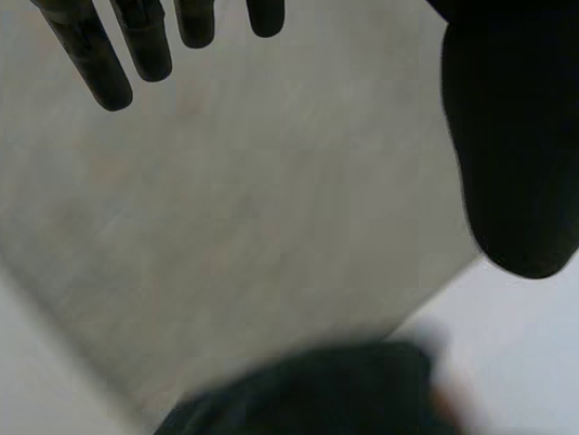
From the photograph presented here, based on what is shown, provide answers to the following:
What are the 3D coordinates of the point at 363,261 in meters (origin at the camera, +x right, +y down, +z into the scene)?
(0.100, 0.059, 0.585)

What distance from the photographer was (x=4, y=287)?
0.499m

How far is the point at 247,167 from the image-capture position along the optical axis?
0.553 meters

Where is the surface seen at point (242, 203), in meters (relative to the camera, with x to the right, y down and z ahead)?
(-0.061, -0.018, 0.556)

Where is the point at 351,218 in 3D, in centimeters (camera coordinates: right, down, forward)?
(8.3, 0.0, 57.8)

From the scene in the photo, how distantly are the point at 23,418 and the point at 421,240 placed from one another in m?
0.507

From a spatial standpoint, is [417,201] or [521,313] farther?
[417,201]

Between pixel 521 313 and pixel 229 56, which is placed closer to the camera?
pixel 521 313

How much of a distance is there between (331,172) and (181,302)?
0.858 ft

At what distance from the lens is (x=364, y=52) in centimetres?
56.3

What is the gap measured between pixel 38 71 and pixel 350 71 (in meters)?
0.394

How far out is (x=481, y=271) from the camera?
1.880ft

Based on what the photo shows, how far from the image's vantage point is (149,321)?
0.551 meters

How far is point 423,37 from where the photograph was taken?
1.881 ft

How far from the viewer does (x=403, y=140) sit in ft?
1.903

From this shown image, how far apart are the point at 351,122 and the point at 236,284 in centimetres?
26.4

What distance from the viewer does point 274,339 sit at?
0.576 m

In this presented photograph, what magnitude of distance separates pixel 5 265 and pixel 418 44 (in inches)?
23.92

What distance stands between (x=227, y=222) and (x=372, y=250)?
200mm

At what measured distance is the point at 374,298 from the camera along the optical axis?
59.1 centimetres

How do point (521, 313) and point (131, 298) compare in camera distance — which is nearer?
point (521, 313)
